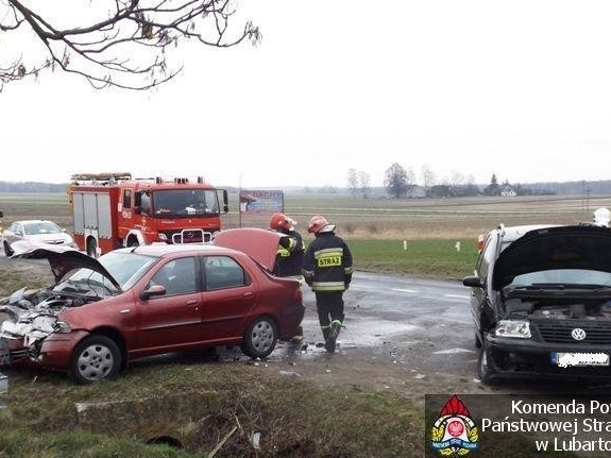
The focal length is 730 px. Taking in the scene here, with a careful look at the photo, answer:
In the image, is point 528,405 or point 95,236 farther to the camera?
point 95,236

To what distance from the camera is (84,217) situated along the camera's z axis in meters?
22.8

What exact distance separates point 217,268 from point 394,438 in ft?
12.0

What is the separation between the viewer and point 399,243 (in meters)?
33.1

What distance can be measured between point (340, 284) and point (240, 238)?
3.21 meters

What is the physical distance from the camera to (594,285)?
8072 mm

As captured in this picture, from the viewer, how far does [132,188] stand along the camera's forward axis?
766 inches

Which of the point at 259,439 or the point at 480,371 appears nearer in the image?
the point at 259,439

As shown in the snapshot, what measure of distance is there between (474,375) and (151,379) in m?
3.59

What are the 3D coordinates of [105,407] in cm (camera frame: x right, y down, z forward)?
(-192, 171, 696)

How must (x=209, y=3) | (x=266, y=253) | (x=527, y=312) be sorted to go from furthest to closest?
1. (x=266, y=253)
2. (x=527, y=312)
3. (x=209, y=3)

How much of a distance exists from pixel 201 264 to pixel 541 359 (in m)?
4.05

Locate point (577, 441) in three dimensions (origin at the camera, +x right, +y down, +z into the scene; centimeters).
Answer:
(219, 171, 595)

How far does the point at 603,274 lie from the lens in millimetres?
8149

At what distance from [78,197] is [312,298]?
36.4 ft

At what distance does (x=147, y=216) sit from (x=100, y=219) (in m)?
3.57

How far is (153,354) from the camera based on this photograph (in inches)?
327

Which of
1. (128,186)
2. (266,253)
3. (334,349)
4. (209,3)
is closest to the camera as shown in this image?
(209,3)

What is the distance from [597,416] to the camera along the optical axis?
668cm

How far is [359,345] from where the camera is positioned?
10.3m

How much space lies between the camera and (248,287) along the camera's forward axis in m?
9.18

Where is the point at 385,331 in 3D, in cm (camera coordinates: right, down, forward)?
(125, 160, 1148)

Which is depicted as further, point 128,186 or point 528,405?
point 128,186
